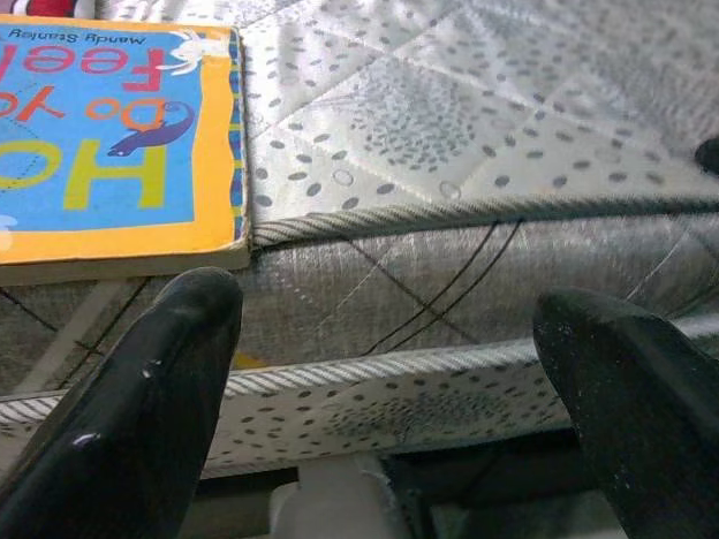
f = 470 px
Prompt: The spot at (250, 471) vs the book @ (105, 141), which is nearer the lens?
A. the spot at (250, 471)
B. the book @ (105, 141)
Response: B

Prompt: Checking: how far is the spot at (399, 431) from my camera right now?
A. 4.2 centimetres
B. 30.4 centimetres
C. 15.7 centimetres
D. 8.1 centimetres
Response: B

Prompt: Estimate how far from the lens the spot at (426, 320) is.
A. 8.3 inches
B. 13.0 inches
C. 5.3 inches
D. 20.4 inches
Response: A

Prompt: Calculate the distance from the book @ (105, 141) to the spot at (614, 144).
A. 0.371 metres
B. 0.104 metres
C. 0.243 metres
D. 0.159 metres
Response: C

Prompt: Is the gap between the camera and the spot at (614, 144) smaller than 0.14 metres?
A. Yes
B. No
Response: B

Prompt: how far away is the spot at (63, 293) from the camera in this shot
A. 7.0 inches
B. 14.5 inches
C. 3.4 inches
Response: A

